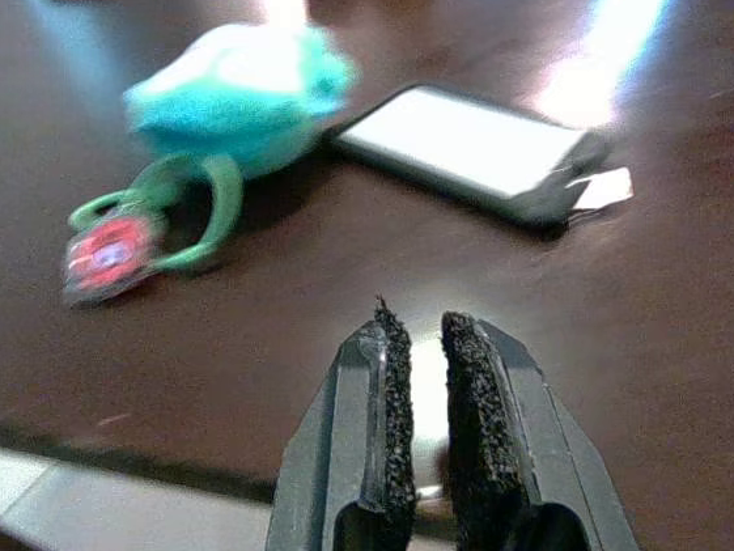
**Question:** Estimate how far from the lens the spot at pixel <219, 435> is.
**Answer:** Roughly 127 millimeters from the viewpoint.

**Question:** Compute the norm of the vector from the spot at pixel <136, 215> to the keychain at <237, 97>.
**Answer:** The distance is about 53 millimeters.

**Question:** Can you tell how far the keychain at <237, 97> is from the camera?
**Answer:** 176 millimeters or so.

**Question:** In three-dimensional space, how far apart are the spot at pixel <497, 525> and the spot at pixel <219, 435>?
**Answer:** Approximately 77 millimeters.

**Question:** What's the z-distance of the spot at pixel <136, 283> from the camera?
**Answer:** The spot at pixel <136, 283> sits about 168 millimeters away.

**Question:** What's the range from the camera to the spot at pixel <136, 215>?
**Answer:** Close to 181 millimeters.

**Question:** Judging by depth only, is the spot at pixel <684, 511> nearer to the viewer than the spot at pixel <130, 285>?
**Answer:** yes

